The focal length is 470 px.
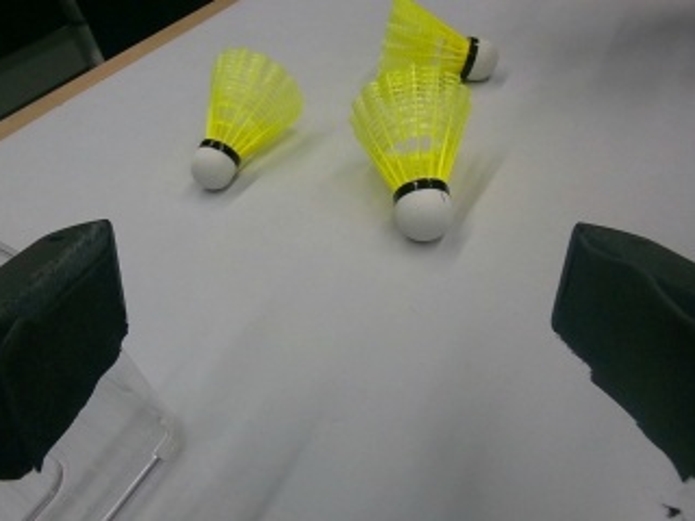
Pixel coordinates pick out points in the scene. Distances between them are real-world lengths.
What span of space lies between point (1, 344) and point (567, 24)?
451 millimetres

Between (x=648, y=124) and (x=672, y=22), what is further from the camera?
(x=672, y=22)

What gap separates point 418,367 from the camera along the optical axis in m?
0.18

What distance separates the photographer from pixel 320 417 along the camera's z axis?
17.3 centimetres

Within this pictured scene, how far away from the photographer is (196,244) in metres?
0.25

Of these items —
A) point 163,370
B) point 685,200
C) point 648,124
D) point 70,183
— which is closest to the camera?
point 163,370

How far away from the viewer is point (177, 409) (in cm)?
18.0

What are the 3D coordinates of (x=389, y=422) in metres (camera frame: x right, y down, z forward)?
(0.015, 0.058, 0.170)

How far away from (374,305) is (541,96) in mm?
203

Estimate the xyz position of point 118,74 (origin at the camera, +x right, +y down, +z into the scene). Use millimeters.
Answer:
(-227, -184, 443)

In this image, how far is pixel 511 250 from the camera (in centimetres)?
22.5

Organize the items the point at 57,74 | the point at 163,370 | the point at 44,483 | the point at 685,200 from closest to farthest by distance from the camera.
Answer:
the point at 44,483, the point at 163,370, the point at 685,200, the point at 57,74

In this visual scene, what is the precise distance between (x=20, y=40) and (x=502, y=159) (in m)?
1.70

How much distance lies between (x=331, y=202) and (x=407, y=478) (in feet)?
0.50

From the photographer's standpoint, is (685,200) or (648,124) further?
(648,124)

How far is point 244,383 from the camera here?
186mm

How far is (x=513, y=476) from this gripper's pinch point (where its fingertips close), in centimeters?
9.1

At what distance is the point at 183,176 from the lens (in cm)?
29.9

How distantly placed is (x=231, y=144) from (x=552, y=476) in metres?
0.23

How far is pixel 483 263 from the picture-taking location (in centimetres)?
22.1

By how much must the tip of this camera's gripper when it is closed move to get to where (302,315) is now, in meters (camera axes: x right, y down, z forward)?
(-0.020, 0.018, 0.096)

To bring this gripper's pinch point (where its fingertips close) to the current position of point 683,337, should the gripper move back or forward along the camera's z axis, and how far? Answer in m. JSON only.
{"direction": "back", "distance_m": 0.043}

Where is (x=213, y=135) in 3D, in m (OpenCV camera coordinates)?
(-0.080, -0.074, 0.274)

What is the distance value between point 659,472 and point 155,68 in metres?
0.48

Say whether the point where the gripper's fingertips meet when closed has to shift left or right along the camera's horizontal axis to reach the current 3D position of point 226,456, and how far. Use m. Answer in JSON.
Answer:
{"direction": "left", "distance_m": 0.044}

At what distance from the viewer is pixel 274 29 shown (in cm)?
48.0
